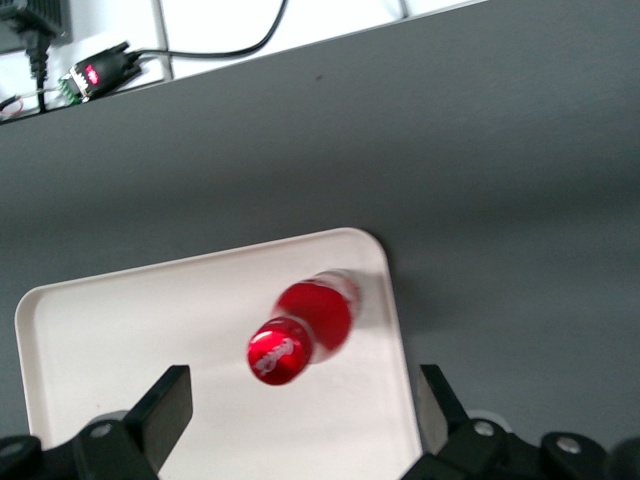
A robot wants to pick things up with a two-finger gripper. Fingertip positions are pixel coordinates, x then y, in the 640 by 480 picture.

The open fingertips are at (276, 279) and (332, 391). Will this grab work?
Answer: Yes

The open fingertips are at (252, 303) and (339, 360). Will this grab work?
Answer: Yes

